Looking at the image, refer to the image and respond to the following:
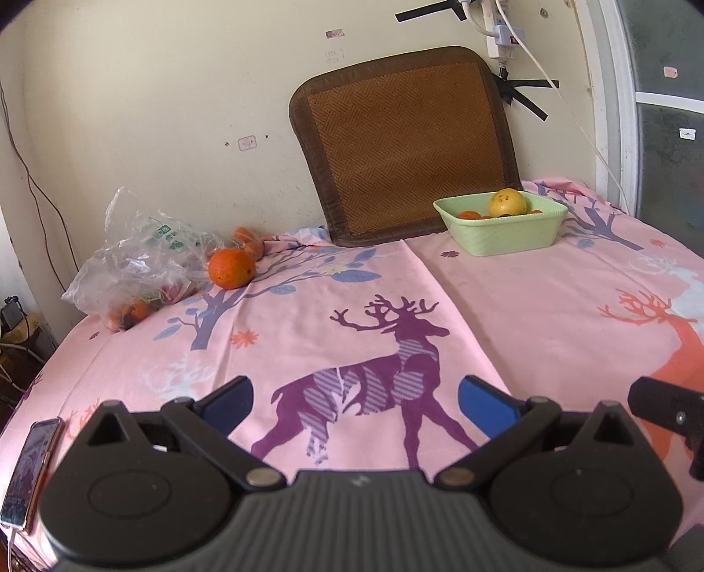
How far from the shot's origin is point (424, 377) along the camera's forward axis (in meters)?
0.245

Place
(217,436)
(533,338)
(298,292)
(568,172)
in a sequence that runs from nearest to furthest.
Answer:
(217,436)
(533,338)
(298,292)
(568,172)

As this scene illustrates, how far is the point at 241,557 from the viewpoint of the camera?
37mm

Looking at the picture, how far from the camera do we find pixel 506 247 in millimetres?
392

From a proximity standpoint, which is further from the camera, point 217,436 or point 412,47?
point 412,47

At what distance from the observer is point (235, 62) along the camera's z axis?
44.5cm

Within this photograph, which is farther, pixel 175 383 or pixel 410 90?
pixel 410 90

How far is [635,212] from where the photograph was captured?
1.658 feet

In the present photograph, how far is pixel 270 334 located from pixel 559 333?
285 mm

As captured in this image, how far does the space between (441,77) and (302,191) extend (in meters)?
0.338

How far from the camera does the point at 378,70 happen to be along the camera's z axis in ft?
1.534

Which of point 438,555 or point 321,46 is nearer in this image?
point 438,555

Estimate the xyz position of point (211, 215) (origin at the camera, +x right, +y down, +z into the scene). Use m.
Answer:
(-0.294, -0.172, 0.586)

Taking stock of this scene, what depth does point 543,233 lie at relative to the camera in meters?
0.381

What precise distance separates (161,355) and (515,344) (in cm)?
38.2

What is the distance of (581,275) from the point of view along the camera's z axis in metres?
0.318

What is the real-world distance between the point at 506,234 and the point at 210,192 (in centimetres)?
52.5

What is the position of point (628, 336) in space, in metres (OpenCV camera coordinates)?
(0.243, 0.031, 0.223)

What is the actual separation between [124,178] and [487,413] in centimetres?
74.0

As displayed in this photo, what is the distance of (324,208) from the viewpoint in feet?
1.944

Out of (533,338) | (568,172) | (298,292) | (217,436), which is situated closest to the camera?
(217,436)

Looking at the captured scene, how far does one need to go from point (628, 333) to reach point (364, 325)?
0.858 feet

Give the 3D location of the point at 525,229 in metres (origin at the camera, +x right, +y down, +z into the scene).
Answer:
(0.212, -0.094, 0.375)
